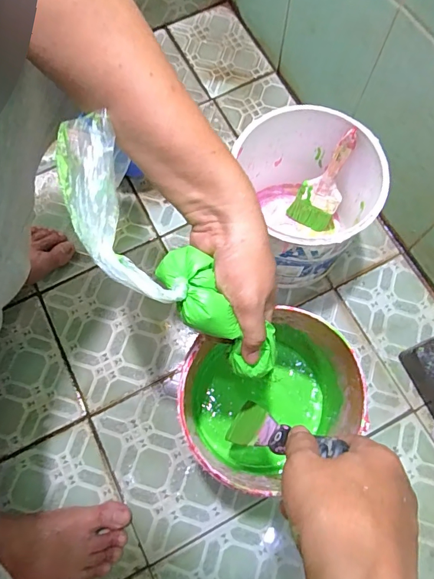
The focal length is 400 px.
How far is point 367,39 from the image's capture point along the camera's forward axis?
533mm

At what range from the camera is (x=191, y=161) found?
297 millimetres

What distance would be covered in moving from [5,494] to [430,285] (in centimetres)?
67.4

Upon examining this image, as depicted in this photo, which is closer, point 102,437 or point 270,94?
point 102,437

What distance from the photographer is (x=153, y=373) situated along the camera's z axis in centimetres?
58.5

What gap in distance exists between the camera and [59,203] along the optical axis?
2.267ft

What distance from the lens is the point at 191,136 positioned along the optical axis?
11.41 inches

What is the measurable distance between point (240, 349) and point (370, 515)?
17.0cm

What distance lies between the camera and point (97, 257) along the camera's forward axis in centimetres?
29.6

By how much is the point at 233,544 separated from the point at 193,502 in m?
0.07

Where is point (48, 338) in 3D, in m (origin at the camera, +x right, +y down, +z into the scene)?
(-0.253, 0.074, 0.603)

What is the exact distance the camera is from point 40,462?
1.803 ft

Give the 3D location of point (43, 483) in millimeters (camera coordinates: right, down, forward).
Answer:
(-234, 261, 541)

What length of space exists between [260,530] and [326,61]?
2.278 ft

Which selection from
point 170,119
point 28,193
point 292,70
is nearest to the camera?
point 170,119

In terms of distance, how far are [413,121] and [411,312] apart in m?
0.27

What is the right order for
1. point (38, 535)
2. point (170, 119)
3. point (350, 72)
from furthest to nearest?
point (350, 72) > point (38, 535) > point (170, 119)

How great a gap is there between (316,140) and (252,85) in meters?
0.27

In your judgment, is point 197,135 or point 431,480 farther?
point 431,480

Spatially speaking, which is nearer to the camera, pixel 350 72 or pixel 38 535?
pixel 38 535

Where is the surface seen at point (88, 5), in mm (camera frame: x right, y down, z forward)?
(-80, -177, 251)

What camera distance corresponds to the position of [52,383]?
58.4 cm

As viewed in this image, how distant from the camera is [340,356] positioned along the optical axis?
0.43 metres
